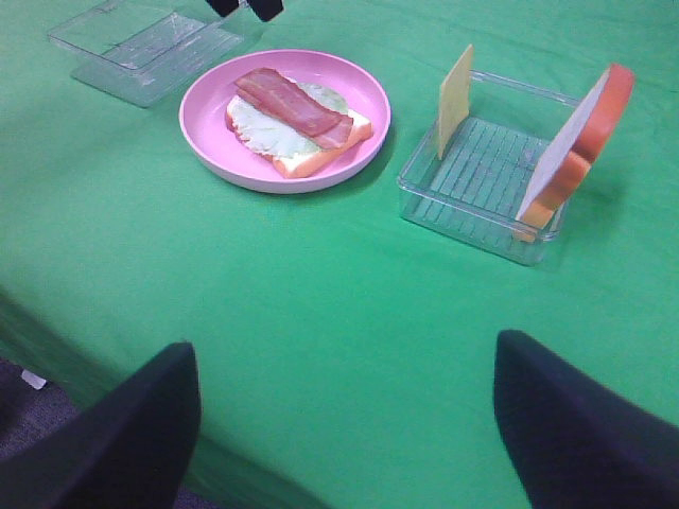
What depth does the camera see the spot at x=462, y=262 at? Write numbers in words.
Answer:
four hundred forty millimetres
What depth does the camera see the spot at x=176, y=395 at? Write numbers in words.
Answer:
one hundred three millimetres
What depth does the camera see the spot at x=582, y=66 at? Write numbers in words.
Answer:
six hundred forty-three millimetres
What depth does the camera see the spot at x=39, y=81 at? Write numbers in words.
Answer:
five hundred eighty-eight millimetres
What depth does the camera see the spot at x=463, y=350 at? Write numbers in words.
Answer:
three hundred eighty-seven millimetres
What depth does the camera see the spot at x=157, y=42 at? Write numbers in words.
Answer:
six hundred forty-five millimetres
